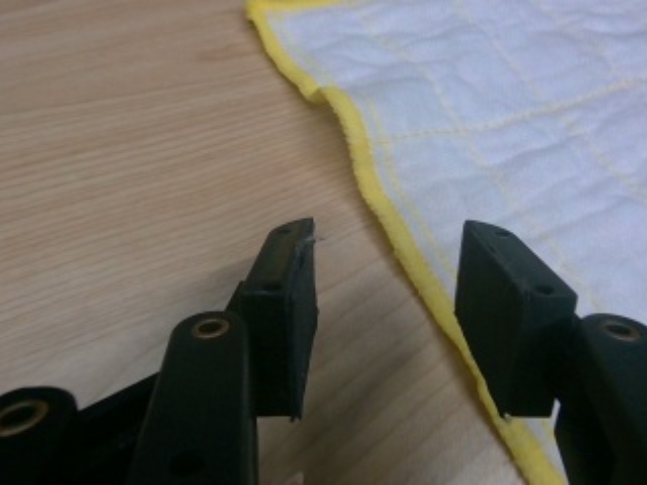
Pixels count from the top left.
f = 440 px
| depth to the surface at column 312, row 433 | 10.5 centimetres. |
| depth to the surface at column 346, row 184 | 14.4 centimetres. |
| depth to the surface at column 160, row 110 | 15.4 centimetres. |
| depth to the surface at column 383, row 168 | 14.9 centimetres. |
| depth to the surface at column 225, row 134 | 15.1 centimetres. |
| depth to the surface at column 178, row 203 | 13.5 centimetres. |
